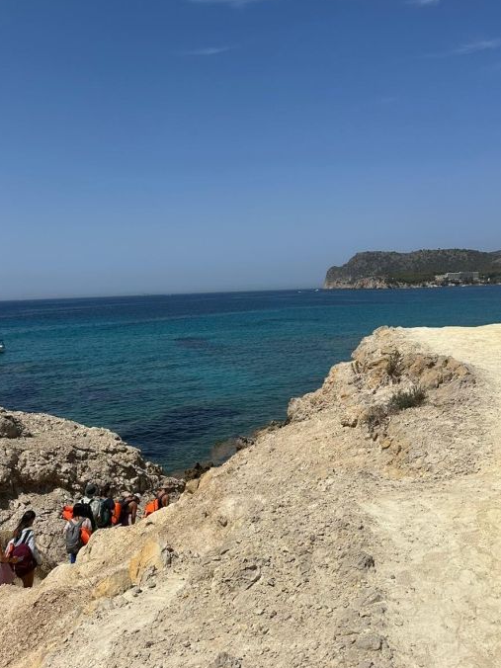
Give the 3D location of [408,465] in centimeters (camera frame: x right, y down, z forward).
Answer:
(296, 246, 976)

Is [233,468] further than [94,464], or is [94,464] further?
[94,464]

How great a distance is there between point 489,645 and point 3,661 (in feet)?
18.7

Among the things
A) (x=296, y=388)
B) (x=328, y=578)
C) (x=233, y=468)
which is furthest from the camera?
(x=296, y=388)

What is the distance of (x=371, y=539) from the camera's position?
7.50m

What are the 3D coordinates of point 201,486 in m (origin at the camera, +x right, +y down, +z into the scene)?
(-1.09, 3.31, 11.27)

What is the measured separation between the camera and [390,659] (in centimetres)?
540

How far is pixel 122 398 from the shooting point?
100ft

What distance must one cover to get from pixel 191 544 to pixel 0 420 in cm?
1122

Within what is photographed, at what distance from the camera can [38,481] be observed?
47.8ft

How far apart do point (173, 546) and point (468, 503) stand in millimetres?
4692

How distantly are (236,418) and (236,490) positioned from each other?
54.9ft

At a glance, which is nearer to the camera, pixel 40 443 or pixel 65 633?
pixel 65 633

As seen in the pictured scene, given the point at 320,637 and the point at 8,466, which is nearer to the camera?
the point at 320,637

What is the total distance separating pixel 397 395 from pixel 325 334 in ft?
151

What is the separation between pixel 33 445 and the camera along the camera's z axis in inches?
621

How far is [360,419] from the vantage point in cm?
1212

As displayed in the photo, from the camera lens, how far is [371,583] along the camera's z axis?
6572 millimetres

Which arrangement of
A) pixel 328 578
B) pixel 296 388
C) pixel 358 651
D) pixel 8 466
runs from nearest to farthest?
pixel 358 651, pixel 328 578, pixel 8 466, pixel 296 388

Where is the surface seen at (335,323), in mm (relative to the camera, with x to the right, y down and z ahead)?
(11963, -1523, 71242)

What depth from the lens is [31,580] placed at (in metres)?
9.25

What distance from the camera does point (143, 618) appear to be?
244 inches

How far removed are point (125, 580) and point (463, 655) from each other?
14.1 feet
